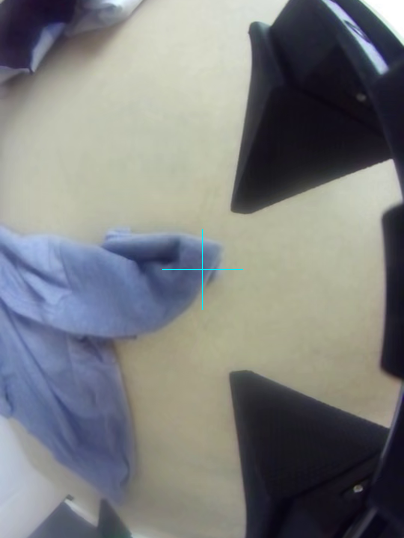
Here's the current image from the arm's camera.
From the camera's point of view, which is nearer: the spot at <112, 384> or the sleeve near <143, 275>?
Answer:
The sleeve near <143, 275>
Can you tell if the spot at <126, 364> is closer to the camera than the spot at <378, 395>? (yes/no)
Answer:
No
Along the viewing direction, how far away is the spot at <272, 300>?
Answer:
16.5 centimetres
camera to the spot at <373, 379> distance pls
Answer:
15.2 centimetres
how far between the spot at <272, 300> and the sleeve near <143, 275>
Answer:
9.1 centimetres
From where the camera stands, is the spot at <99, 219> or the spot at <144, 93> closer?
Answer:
The spot at <144, 93>
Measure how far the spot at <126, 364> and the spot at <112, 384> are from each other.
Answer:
3.1 centimetres
